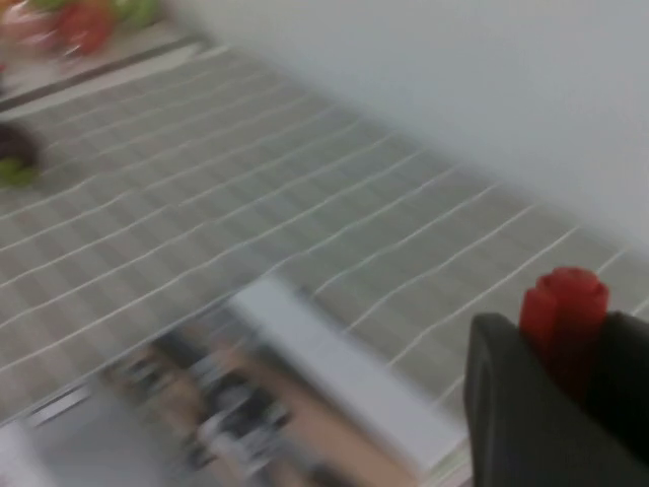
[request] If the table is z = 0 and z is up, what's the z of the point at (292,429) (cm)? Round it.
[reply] 2
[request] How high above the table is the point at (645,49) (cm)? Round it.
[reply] 18
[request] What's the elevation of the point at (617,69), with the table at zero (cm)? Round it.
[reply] 16
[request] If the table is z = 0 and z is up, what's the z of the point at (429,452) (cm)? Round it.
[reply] 2
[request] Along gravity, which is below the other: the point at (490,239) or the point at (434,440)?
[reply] point at (490,239)
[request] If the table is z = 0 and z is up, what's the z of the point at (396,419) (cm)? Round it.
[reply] 2
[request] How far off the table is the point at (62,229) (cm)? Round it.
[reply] 0
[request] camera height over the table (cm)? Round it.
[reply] 39
